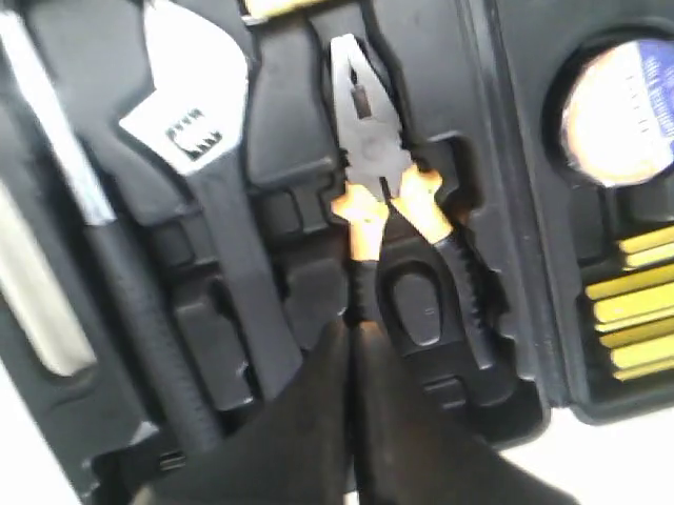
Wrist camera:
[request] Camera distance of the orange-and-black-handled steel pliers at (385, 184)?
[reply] 20.3 cm
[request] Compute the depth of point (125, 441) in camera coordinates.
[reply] 22.6 cm
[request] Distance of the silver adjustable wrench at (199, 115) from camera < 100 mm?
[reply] no
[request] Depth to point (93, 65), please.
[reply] 18.3 cm
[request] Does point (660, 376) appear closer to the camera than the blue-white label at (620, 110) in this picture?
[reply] no
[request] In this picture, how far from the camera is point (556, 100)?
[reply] 19.2 cm
